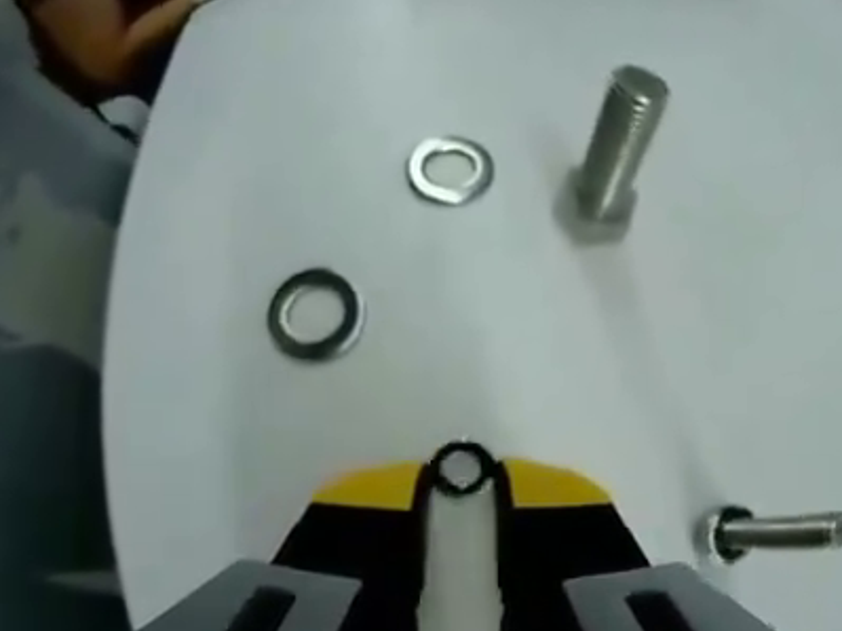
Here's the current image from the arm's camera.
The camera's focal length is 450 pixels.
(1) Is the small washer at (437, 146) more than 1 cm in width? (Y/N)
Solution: Y
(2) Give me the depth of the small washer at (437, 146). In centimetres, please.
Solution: 19.4 cm
